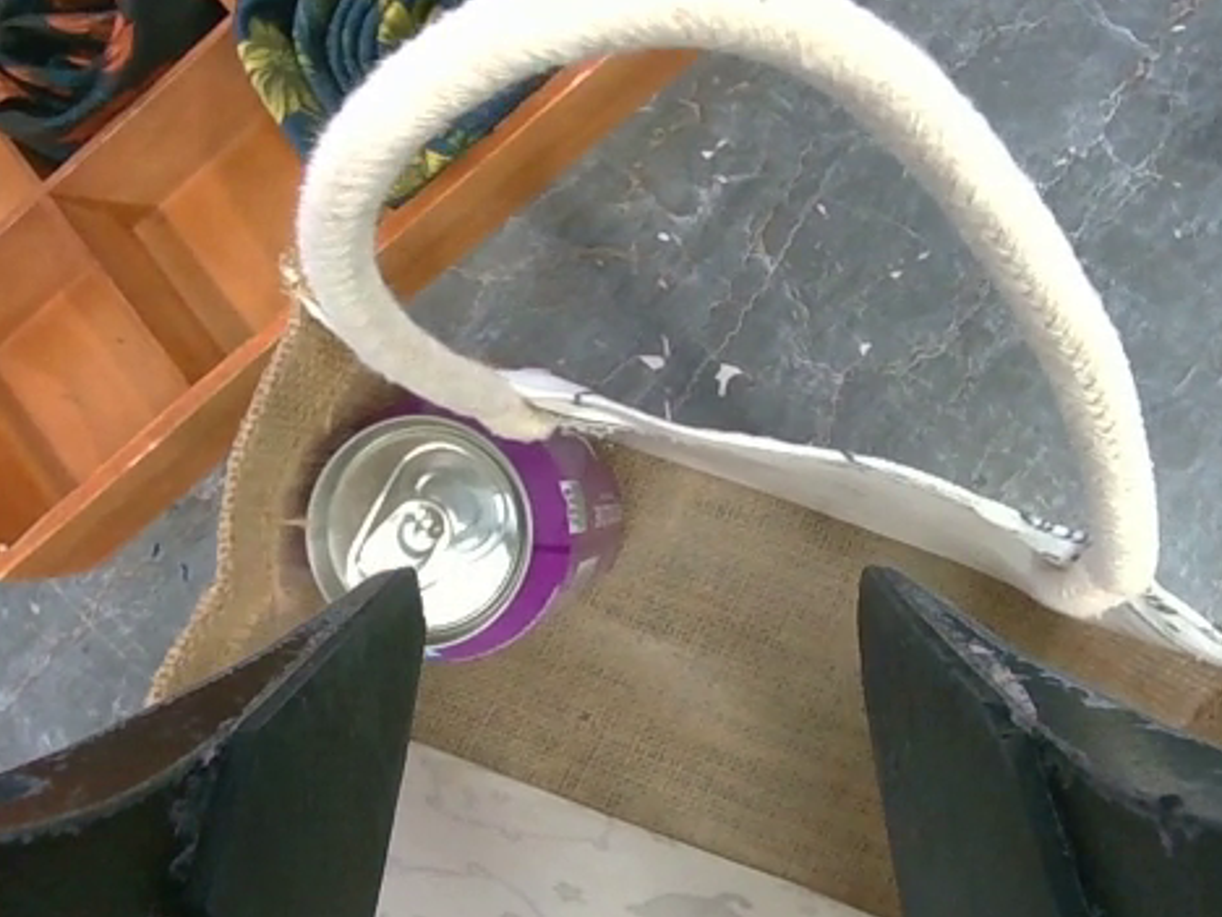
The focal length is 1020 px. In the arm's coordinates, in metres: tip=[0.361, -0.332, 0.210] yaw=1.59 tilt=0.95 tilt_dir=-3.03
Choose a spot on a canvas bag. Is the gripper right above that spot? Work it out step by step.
Canvas bag: at (766, 615)
Spot straight below the gripper: (715, 551)
Error right in the picture: about 0.017 m
Error up in the picture: about -0.021 m
Picture right, in the arm's axes = (cos(yaw), sin(yaw)) = (cos(1.59), sin(1.59)) = (-0.019, 1.000)
Picture up, in the arm's axes = (-sin(yaw), cos(yaw)) = (-1.000, -0.019)
Move = error right * picture right + error up * picture up = 0.017 * (-0.019, 1.000) + (-0.021) * (-1.000, -0.019) = (0.021, 0.017) m
Goal = tip + move = (0.361, -0.332) + (0.021, 0.017) = (0.382, -0.315) m
Distance to move = sqrt(0.021^2 + 0.017^2) = 0.027 m
Lined up (within 0.02 m)? 0.027 >= 0.02, so no
